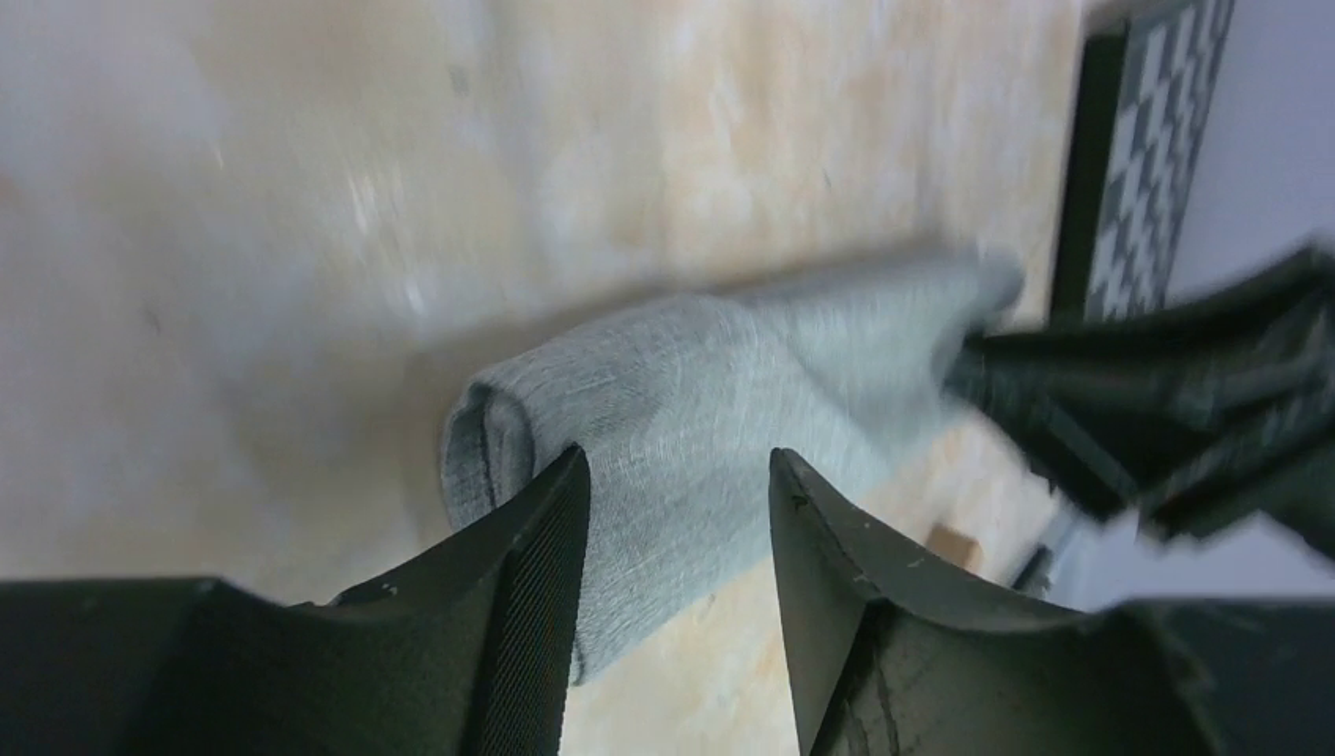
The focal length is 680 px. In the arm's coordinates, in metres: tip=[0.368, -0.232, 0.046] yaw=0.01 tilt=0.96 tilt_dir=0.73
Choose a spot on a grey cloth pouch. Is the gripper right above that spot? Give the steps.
Grey cloth pouch: pixel (702, 378)
Where the gripper would land: (642, 452)
Error right in the picture ≈ 0.020 m
Error up in the picture ≈ 0.014 m
Picture right, in the arm's axes = (cos(yaw), sin(yaw)) = (cos(0.01), sin(0.01)) = (1.000, 0.010)
Picture up, in the arm's axes = (-sin(yaw), cos(yaw)) = (-0.010, 1.000)
Move = error right × picture right + error up × picture up = 0.020 × (1.000, 0.010) + 0.014 × (-0.010, 1.000) = (0.020, 0.014) m
Goal = tip + move = (0.368, -0.232) + (0.020, 0.014) = (0.388, -0.218) m
Distance to move = √(0.020² + 0.014²) = 0.024 m
Lined up (within 0.02 m)? 0.024 ≥ 0.02, so no
